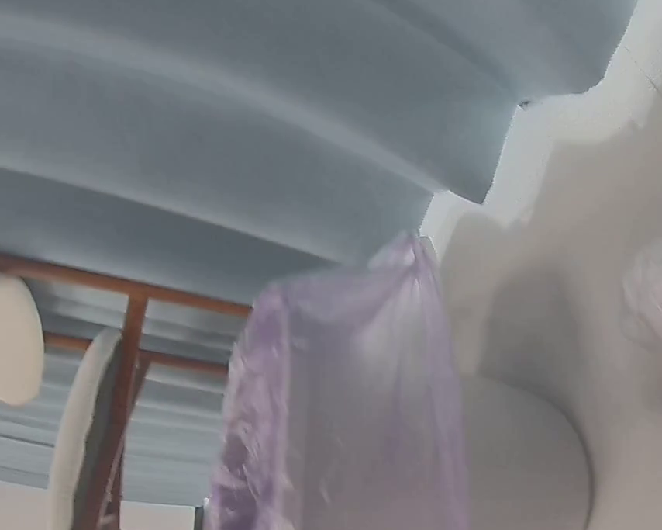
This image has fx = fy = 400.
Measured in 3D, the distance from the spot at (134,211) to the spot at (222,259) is 15.8 cm.
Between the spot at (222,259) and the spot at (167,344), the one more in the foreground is the spot at (222,259).
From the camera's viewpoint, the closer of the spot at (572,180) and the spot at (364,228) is the spot at (572,180).
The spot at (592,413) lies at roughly 24.0 cm from the camera.
